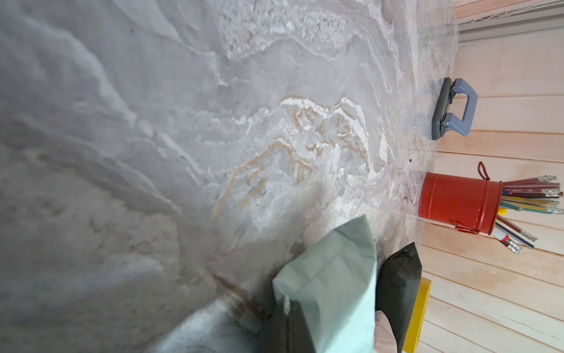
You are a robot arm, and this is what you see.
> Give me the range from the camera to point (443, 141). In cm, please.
59.6 centimetres
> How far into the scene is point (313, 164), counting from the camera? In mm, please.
132 millimetres
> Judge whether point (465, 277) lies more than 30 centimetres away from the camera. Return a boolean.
true
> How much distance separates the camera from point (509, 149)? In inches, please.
20.5 inches
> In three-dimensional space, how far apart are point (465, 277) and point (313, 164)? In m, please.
0.714 metres
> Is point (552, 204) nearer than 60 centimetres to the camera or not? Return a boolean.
true
